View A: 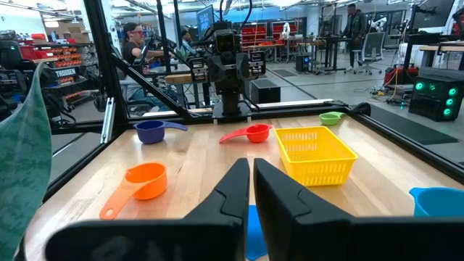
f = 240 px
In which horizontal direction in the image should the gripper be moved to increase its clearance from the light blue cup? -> left
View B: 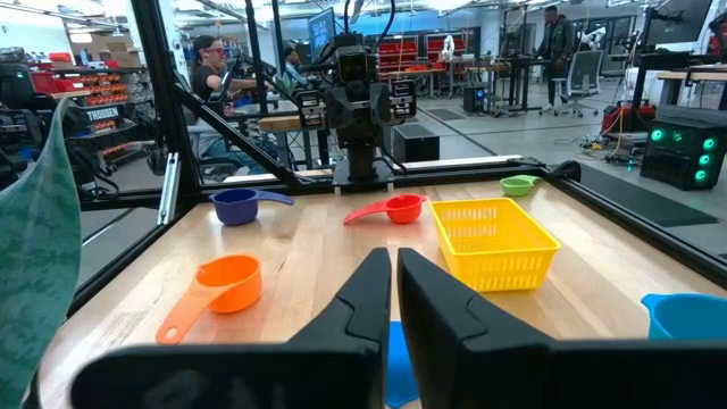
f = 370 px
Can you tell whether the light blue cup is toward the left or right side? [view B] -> right
